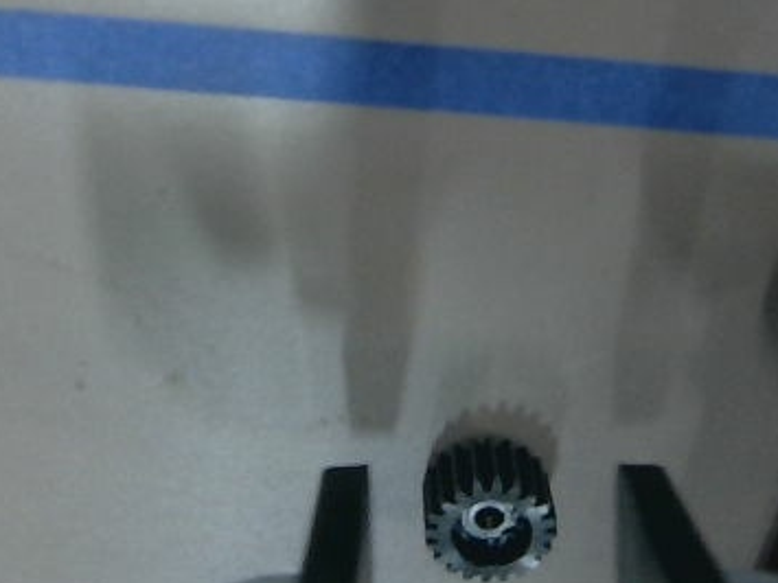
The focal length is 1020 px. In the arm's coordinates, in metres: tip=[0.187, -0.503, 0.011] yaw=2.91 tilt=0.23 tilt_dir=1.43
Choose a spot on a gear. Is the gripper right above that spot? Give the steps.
Gear: pixel (494, 522)
Where the gripper would land: (489, 505)
Gap right in the picture: about 0.001 m
Gap up in the picture: about -0.005 m
Picture right, in the arm's axes = (cos(yaw), sin(yaw)) = (cos(2.91), sin(2.91)) = (-0.973, 0.230)
Picture up, in the arm's axes = (-sin(yaw), cos(yaw)) = (-0.230, -0.973)
Move = gap right * picture right + gap up * picture up = 0.001 * (-0.973, 0.230) + (-0.005) * (-0.230, -0.973) = (0.000, 0.005) m
Goal = tip + move = (0.187, -0.503) + (0.000, 0.005) = (0.187, -0.498) m
Distance to move = sqrt(0.000^2 + 0.005^2) = 0.005 m
Lined up (within 0.02 m)? 0.005 < 0.02, so yes
